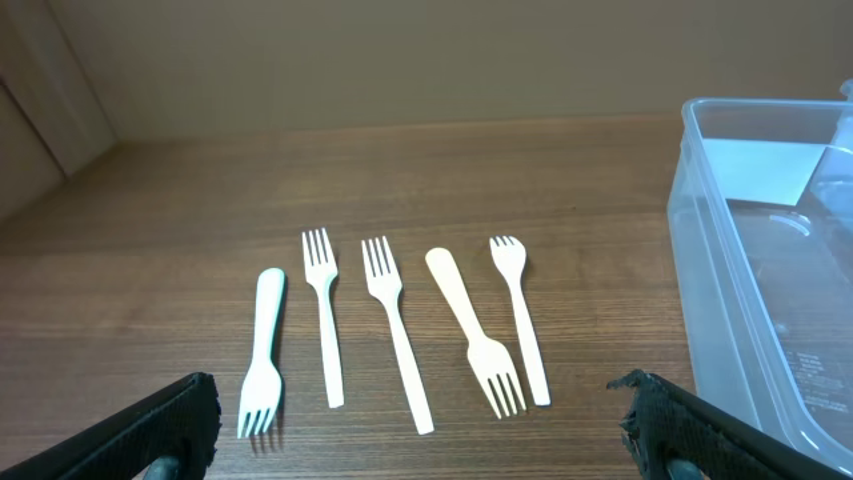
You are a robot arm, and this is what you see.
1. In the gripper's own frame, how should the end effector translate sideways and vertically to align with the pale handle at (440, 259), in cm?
You'd move 1.1 centimeters right and 10.5 centimeters down.
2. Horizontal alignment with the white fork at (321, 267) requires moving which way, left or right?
Left, no doubt.
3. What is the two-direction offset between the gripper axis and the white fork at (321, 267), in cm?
Shift 9.2 centimeters left and 11.3 centimeters down.
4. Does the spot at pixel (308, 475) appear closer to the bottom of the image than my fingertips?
Yes.
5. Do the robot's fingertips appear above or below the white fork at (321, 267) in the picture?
The robot's fingertips appear below the white fork at (321, 267) in the picture.
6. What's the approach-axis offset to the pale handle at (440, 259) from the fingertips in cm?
25.5 centimeters or so.
